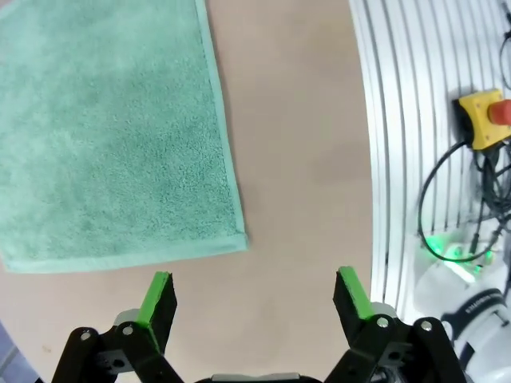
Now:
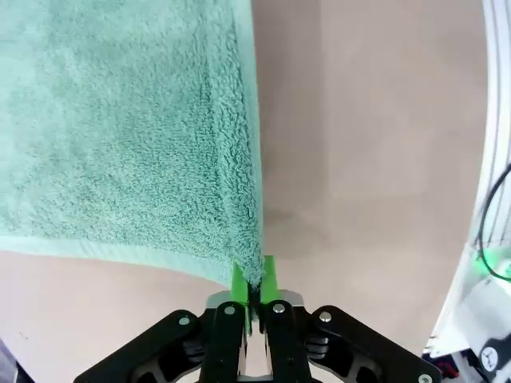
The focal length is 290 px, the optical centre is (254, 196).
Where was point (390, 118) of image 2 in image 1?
[286, 154]
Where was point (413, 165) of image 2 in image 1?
[309, 182]
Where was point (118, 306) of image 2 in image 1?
[123, 306]
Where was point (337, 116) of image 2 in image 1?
[249, 159]
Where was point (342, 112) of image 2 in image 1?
[251, 155]
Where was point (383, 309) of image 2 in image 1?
[315, 288]
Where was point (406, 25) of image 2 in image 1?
[290, 87]
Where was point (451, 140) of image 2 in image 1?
[337, 160]
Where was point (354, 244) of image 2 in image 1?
[278, 241]
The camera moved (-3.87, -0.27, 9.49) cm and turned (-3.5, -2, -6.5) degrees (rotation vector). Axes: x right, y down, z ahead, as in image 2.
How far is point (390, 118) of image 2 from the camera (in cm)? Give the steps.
Match in image 1: (286, 154)
Lens distortion: too large to triangulate
Estimated depth: about 15.4 cm
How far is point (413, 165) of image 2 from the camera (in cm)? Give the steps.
Match in image 1: (309, 182)
Lens distortion: too large to triangulate
Estimated depth: about 16.3 cm
